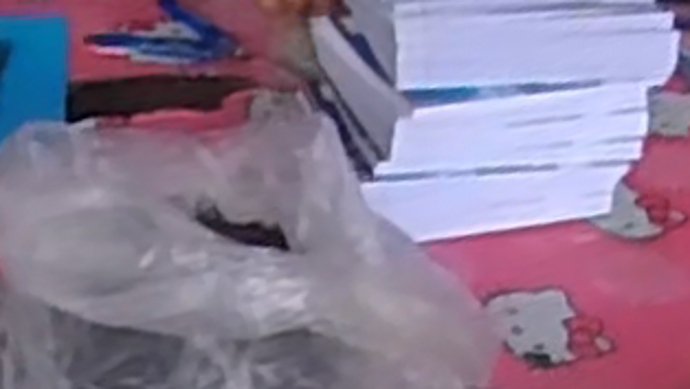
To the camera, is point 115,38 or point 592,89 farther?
point 115,38

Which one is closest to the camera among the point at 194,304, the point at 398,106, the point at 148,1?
the point at 194,304

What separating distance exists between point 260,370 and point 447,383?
0.10 m

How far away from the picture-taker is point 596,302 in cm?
100.7

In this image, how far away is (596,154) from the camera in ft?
3.52

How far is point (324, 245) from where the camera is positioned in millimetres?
803

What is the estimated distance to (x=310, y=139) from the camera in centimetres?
84.0

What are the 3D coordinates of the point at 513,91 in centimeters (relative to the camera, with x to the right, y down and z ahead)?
(11.4, -7.0, 101.6)

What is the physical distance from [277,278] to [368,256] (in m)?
0.10

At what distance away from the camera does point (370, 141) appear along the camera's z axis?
3.404ft

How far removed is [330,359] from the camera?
0.80 metres

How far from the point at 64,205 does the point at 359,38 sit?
32.6 cm

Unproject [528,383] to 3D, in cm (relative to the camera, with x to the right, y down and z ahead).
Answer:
(11.4, 11.7, 92.7)

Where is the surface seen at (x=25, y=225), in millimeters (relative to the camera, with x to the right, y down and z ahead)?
(-169, 16, 804)

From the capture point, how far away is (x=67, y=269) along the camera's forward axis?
0.78 metres

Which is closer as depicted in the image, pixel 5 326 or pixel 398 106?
pixel 5 326

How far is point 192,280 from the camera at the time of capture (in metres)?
0.74

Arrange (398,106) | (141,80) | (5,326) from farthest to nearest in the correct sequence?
(141,80) > (398,106) > (5,326)

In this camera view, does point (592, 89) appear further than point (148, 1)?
No

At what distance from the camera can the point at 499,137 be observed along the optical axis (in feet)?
3.40

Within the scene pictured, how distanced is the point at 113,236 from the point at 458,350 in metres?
0.19

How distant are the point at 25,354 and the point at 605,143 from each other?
1.500ft

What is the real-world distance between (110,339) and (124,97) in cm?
41.4
